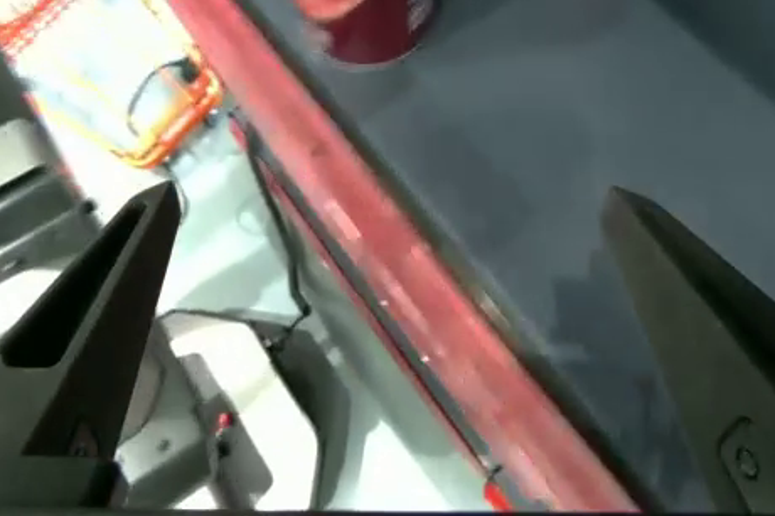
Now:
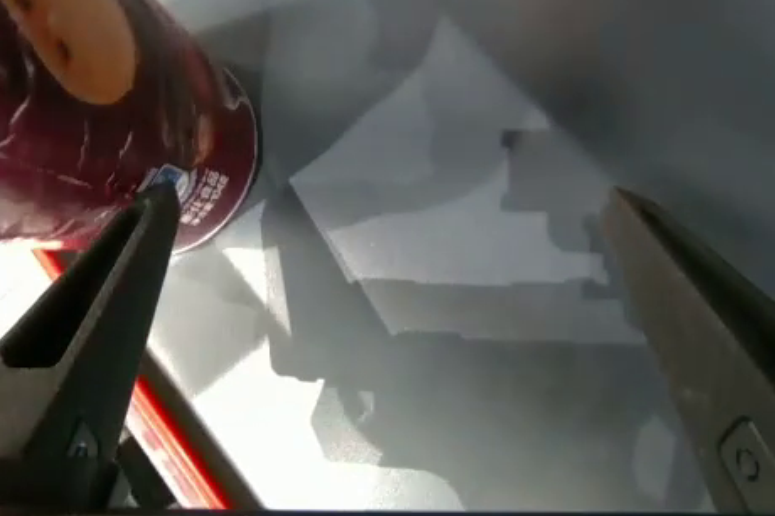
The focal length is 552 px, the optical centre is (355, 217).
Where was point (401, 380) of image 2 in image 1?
[500, 113]
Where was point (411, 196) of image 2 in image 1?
[509, 4]
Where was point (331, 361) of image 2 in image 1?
[450, 103]
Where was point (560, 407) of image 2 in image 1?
[611, 127]
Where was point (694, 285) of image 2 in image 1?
on the gripper
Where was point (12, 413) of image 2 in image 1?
on the gripper
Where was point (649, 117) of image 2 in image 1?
out of view
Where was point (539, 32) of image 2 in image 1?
out of view
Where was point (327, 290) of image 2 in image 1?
[449, 60]
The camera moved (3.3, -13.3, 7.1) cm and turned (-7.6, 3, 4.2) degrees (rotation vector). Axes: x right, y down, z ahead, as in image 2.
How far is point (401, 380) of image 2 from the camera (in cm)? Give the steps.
Same point in image 1: (500, 113)
Lens distortion: small
Corrected for the turn = (500, 113) rotated by (7.6, -3, -4.2) degrees = (463, 27)
Parallax in y = 27 − 380 = -353 px
Pixels from centre = 27 − 217 = -190 px
Depth = (focal length × move down − pixels from centre × move ahead) / parallax = (552 × (-13.3) − (-190) × 7.1) / (-353) = (-7341.6 − (-1349)) / (-353) = -5992.6 / (-353) = 17.0 cm
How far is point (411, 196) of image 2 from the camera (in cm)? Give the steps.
Same point in image 1: (509, 4)
Lens distortion: small
Corrected for the turn = (509, 4) rotated by (7.6, -3, -4.2) degrees = (468, -92)
Parallax in y = -92 − 196 = -288 px
Pixels from centre = -92 − 217 = -309 px
Depth = (focal length × move down − pixels from centre × move ahead) / parallax = (552 × (-13.3) − (-309) × 7.1) / (-288) = (-7341.6 − (-2193.9)) / (-288) = -5147.7 / (-288) = 17.9 cm
